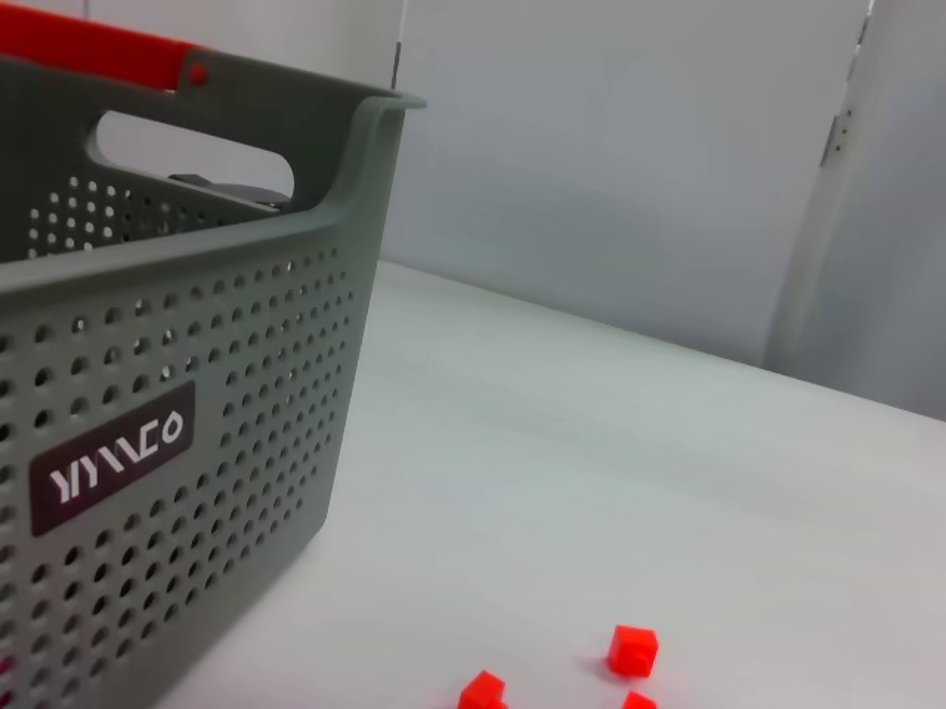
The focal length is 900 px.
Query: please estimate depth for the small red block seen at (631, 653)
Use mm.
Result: roughly 351 mm
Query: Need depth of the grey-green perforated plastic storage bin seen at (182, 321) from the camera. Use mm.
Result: roughly 238 mm
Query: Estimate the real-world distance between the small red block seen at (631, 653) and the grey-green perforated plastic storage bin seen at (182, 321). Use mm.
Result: roughly 218 mm
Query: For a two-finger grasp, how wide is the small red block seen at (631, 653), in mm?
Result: roughly 17 mm
